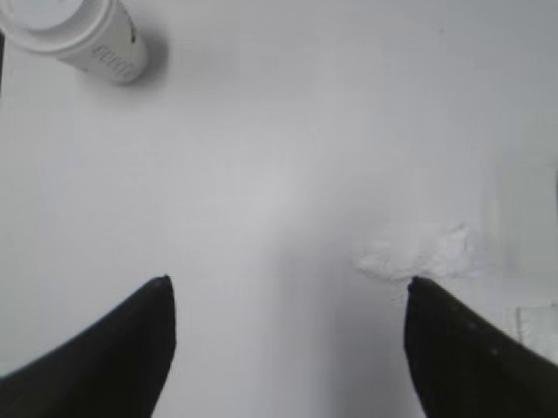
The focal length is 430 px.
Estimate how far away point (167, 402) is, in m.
0.377
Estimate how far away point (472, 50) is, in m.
0.386
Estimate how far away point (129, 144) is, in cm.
39.9
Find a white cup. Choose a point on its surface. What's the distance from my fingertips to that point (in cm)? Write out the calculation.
Where the fingertips would meet: at (289, 312), depth ≈ 12.0 cm
White cup: at (86, 35), depth ≈ 29.3 cm
Ahead = object depth - fingertip depth = 29.3 - 12.0 = 17.3 cm
Right of the fingertips ≈ -13.4 cm
Down from the fingertips ≈ -14.2 cm
Distance = sqrt(ahead^2 + right^2 + down^2) = sqrt(17.3^2 + (-13.4)^2 + (-14.2)^2) = 26.1 cm
